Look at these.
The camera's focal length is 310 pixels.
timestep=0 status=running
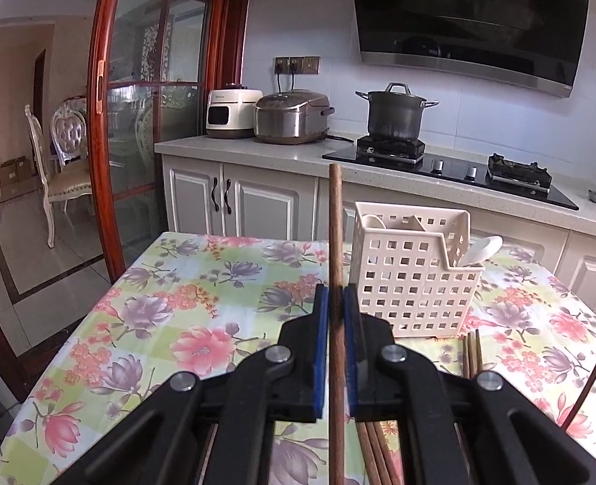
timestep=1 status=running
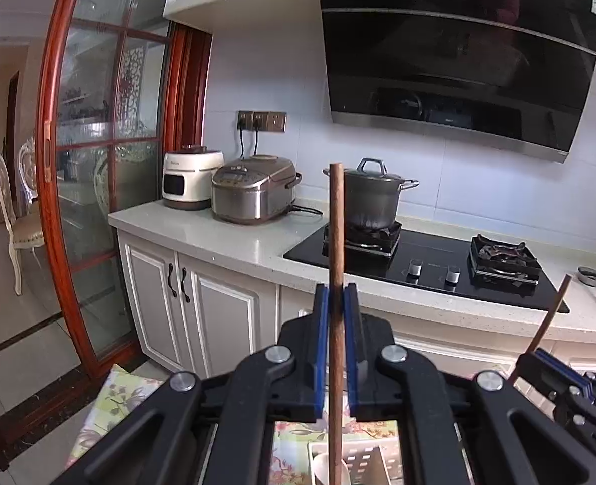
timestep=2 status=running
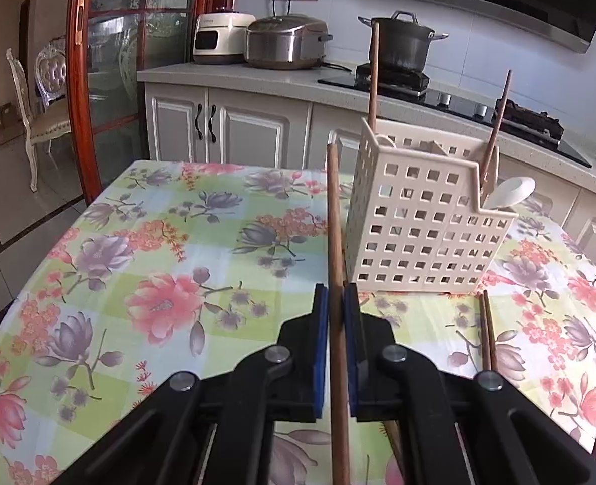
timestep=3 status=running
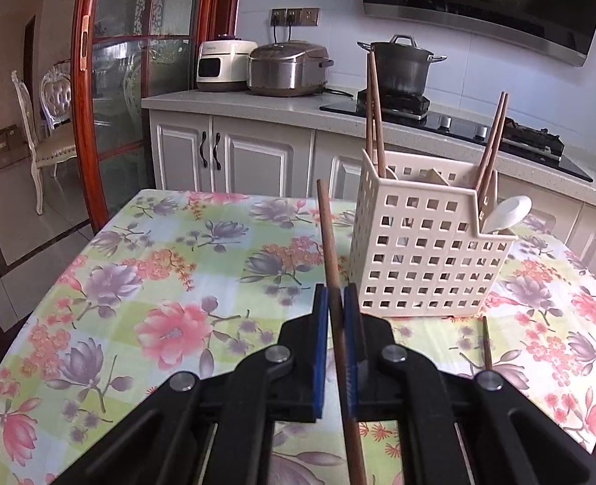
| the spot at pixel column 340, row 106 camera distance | 86.1 centimeters. |
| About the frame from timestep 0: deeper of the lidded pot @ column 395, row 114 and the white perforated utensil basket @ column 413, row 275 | The lidded pot. |
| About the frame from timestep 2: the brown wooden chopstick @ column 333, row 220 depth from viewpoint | 16.5 centimeters. |
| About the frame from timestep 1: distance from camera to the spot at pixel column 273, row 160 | 112.0 centimeters. |
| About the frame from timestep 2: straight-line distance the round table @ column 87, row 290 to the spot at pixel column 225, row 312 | 15.2 centimeters. |
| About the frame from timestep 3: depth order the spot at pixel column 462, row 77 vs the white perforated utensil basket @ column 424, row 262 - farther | The spot at pixel column 462, row 77. |
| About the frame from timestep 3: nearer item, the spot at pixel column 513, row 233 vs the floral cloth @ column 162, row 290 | The spot at pixel column 513, row 233. |
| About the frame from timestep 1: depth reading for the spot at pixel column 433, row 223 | 113.4 centimeters. |
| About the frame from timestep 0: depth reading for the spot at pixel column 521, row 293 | 42.9 centimeters. |
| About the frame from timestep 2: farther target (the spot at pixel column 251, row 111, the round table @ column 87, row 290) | The spot at pixel column 251, row 111. |
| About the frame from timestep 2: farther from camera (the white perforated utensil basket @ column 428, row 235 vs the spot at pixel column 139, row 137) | The spot at pixel column 139, row 137. |
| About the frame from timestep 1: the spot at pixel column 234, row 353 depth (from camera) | 100.2 centimeters. |
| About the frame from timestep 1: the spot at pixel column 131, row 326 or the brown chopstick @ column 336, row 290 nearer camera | The brown chopstick @ column 336, row 290. |
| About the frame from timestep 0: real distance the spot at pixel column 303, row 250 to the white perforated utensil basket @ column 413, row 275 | 28.1 centimeters. |
